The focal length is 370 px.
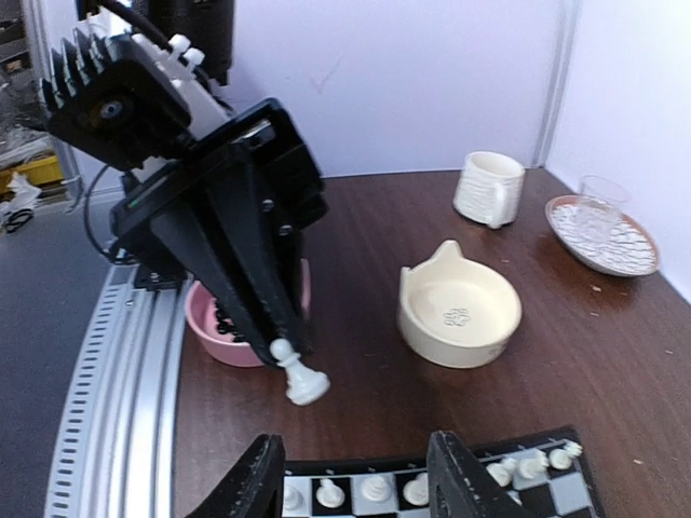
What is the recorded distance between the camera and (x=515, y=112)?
702mm

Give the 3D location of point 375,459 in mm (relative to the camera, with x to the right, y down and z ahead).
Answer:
(19, 158, 255)

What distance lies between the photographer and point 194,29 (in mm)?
154

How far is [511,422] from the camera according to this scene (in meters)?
0.29

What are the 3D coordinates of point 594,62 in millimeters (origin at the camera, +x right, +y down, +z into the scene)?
(488, -389, 551)

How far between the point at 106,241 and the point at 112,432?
33.1 cm

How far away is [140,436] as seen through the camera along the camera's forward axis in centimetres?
26.4

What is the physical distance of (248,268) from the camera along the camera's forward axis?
0.13m

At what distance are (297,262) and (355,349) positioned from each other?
0.21m

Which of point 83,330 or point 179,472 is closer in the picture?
point 179,472

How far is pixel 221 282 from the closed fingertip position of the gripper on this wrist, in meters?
0.07

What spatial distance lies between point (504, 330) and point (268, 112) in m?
0.30

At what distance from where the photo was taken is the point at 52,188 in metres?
0.63

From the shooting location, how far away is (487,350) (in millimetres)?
322

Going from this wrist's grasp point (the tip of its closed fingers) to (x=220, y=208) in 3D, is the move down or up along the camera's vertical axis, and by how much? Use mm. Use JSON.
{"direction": "up", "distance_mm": 73}

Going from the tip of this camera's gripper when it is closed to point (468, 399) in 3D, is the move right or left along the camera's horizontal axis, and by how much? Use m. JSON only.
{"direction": "right", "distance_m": 0.107}

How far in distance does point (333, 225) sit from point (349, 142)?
0.23 metres

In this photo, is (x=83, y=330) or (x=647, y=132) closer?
(x=83, y=330)

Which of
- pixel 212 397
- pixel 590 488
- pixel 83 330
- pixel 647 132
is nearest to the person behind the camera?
pixel 590 488

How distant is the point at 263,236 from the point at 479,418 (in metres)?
0.27

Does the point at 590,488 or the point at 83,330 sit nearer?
the point at 590,488

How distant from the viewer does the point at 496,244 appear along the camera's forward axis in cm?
50.2

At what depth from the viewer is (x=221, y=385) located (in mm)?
318

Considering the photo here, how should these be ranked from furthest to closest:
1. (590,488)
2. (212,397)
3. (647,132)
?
(647,132), (212,397), (590,488)

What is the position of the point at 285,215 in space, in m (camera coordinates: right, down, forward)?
(-0.032, -0.020, 0.174)

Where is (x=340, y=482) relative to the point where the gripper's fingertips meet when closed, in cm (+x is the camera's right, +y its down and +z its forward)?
(-0.9, 11.5, 14.5)

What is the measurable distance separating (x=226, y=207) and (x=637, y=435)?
0.41 m
